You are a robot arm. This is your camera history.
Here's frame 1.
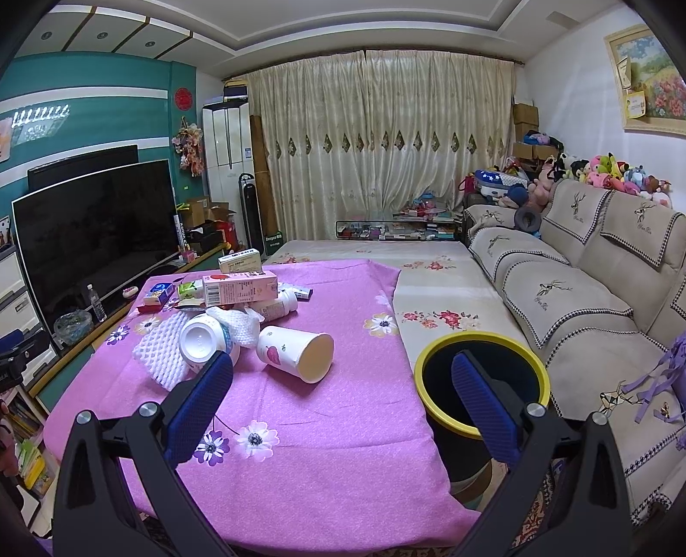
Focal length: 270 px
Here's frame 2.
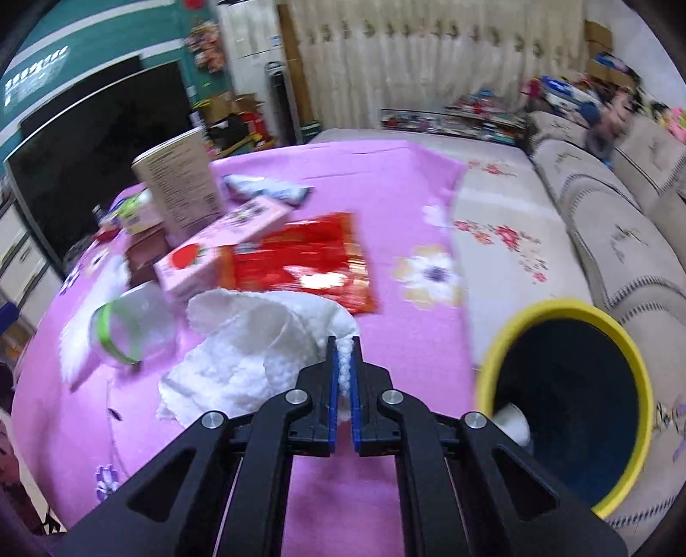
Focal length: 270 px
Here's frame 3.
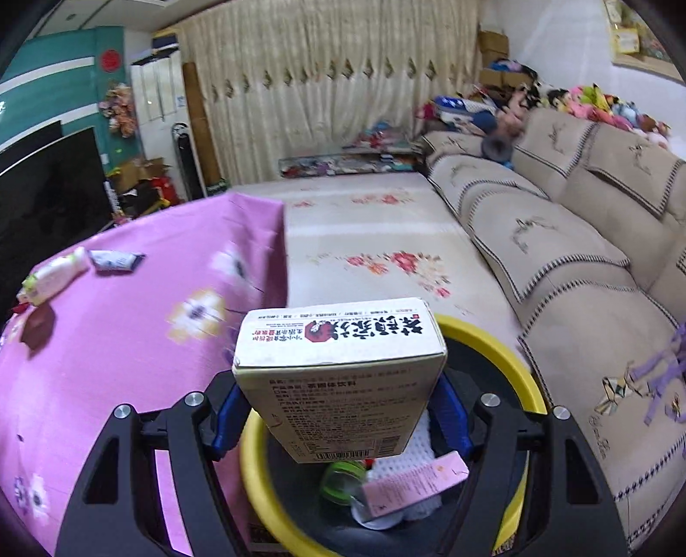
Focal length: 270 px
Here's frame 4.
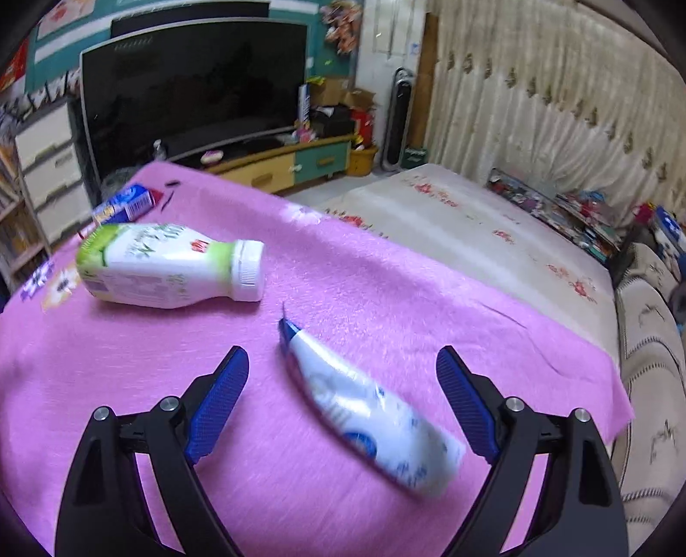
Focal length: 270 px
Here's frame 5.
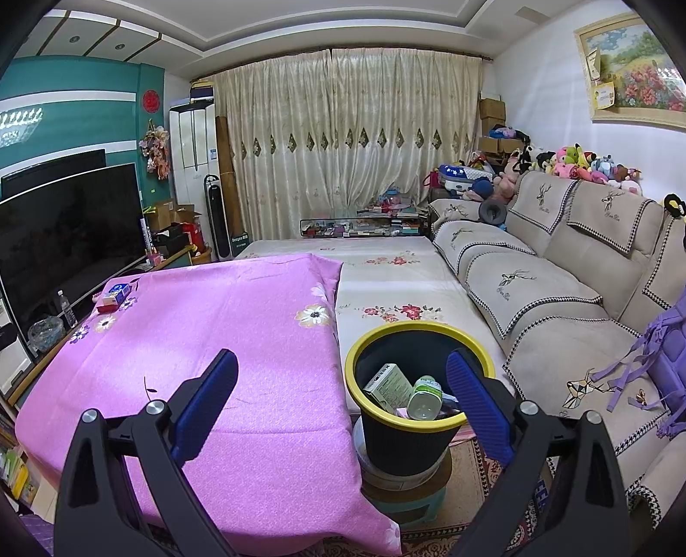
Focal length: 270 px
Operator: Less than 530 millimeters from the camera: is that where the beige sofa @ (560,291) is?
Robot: no
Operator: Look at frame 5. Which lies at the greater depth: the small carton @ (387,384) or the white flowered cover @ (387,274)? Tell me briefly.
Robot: The white flowered cover is further away.
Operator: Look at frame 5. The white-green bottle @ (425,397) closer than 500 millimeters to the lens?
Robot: yes
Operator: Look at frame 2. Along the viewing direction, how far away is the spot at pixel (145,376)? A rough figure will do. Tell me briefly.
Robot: That's 158 millimeters.
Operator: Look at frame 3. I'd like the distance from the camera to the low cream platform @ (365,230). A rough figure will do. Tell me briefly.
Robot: Depth: 1353 millimeters.
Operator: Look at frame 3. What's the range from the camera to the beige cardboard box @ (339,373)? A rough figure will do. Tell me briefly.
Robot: 80 millimeters from the camera.
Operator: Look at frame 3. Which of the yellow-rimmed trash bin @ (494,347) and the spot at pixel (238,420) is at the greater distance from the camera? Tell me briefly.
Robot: The yellow-rimmed trash bin @ (494,347), I'd say.
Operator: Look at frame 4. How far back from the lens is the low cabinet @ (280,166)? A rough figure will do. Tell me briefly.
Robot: That's 1486 millimeters.
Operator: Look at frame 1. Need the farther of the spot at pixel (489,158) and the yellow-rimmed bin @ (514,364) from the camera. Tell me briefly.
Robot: The spot at pixel (489,158) sits farther back.
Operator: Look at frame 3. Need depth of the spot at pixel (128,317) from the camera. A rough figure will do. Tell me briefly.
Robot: Looks like 199 millimeters.
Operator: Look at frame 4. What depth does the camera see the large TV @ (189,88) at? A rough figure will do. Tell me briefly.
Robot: It's 994 millimeters away.
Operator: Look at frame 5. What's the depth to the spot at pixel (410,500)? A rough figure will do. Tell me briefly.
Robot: I'd estimate 418 millimeters.
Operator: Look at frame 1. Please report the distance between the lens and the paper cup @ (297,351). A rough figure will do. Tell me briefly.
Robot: Depth: 290 millimeters.
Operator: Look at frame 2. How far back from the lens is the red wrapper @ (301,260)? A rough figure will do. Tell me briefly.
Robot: Maybe 198 millimeters.
